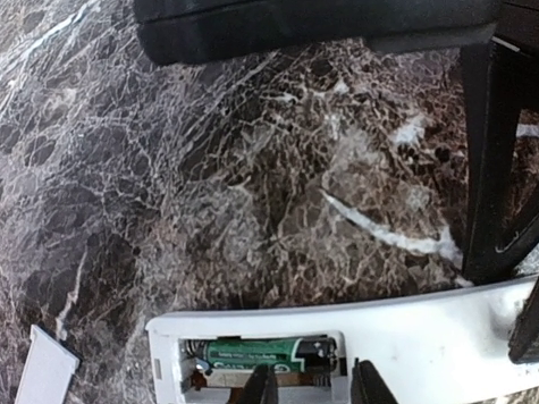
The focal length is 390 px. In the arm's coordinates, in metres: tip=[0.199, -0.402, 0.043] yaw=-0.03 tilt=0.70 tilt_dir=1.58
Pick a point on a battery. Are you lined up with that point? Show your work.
Battery: at (304, 354)
Where the gripper would land if lowered vertically: (315, 371)
Error right in the image ~ -0.003 m
Error up in the image ~ 0.005 m
Image right, in the arm's axes = (cos(yaw), sin(yaw)) = (cos(-0.03), sin(-0.03)) = (1.000, -0.030)
Image up, in the arm's axes = (-sin(yaw), cos(yaw)) = (0.030, 1.000)
Move = error right * image right + error up * image up = -0.003 * (1.000, -0.030) + 0.005 * (0.030, 1.000) = (-0.003, 0.005) m
Target = tip + move = (0.199, -0.402) + (-0.003, 0.005) = (0.196, -0.397) m
Length of the move = sqrt((-0.003)**2 + 0.005**2) = 0.006 m
Lined up (within 0.02 m)? 0.006 < 0.02, so yes
